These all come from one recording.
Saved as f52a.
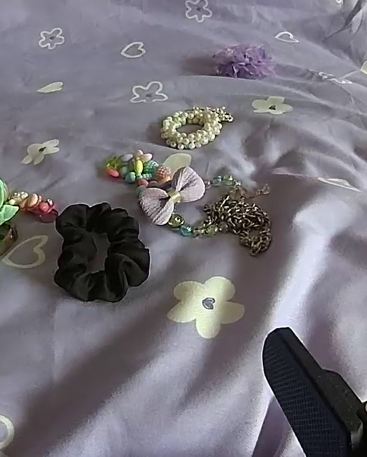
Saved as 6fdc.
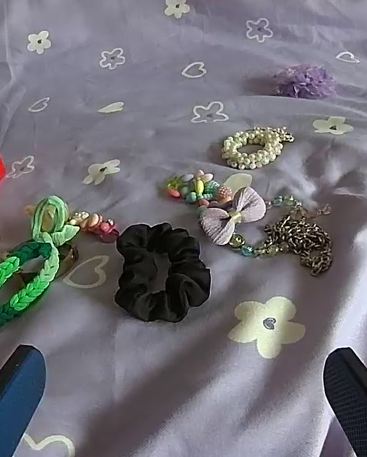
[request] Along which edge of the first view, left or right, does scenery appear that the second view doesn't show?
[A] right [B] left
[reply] A
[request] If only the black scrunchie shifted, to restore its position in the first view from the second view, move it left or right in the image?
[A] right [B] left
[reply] B
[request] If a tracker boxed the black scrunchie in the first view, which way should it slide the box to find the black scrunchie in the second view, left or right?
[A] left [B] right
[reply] B
